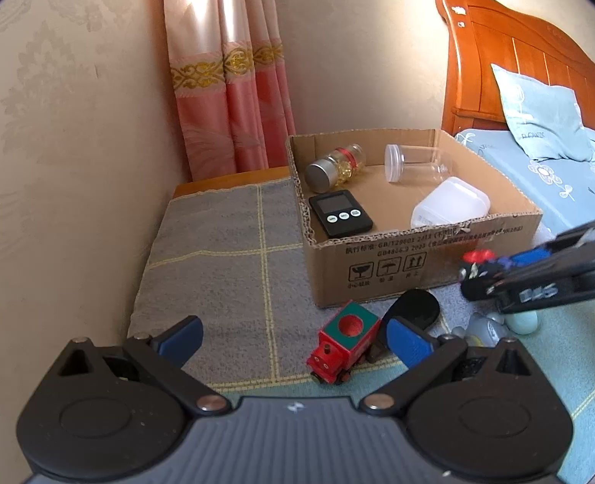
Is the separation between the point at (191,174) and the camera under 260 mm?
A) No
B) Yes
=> A) No
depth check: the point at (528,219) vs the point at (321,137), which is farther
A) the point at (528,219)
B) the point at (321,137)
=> B) the point at (321,137)
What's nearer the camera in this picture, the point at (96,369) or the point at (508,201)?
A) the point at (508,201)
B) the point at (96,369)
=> B) the point at (96,369)
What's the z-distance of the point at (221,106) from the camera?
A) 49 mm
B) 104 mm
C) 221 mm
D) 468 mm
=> D) 468 mm
